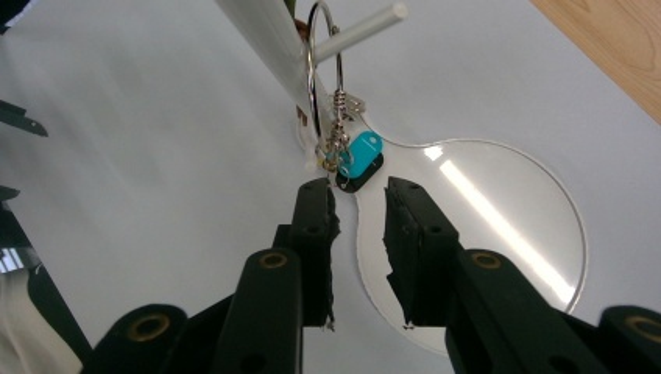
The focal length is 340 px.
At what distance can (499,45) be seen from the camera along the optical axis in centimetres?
27.8

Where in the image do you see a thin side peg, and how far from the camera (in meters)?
[362,28], 0.139 meters

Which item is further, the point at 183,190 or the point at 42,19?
the point at 42,19

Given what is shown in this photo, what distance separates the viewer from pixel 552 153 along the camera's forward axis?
0.265 metres

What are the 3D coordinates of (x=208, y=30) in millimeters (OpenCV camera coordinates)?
(-118, -151, 325)

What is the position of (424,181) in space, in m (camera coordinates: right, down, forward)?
(0.077, -0.004, 0.276)

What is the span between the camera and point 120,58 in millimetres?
340

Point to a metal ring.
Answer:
(312, 77)

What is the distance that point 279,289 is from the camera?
0.062 m

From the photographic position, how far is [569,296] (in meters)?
0.252

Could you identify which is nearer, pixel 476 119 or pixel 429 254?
pixel 429 254

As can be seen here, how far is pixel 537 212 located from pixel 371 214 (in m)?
0.127

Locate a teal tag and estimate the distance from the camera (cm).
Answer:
(360, 156), 26.5 cm

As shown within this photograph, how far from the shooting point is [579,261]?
253 mm

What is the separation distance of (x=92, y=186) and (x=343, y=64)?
0.898ft

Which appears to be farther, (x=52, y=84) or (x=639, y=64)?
(x=52, y=84)

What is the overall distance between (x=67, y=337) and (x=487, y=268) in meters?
0.503

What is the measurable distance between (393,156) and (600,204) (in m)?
0.161

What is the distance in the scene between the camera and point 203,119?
12.58 inches

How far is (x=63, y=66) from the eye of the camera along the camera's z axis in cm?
35.2
